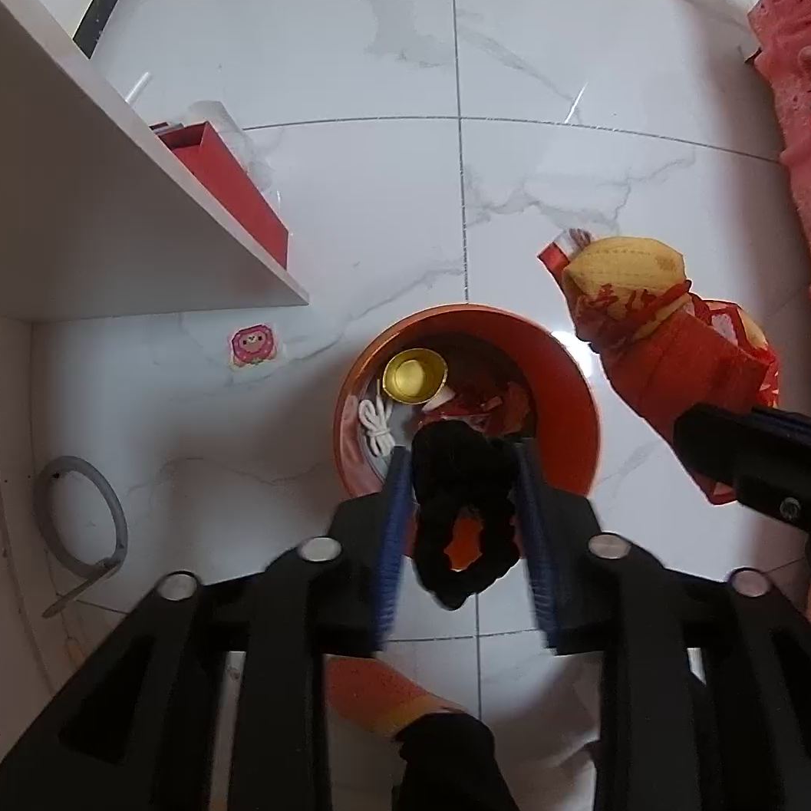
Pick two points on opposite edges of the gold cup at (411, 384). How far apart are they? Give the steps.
Actual span ≈ 7.3 cm
Endpoints: (407, 405), (420, 348)
Span in pixels = √((420 - 407)² + (405 - 348)²) = 58 px
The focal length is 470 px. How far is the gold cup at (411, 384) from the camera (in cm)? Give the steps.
Distance from the camera = focal length × actual span / span in pixels = 470 × 7.3 / 58 = 59.2 cm
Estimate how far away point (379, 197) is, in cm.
64.8
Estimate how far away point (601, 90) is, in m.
0.70
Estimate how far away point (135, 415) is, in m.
0.58
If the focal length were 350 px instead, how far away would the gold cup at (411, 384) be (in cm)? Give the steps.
Distance from the camera = focal length × actual span / span in pixels = 350 × 7.3 / 58 = 44.1 cm
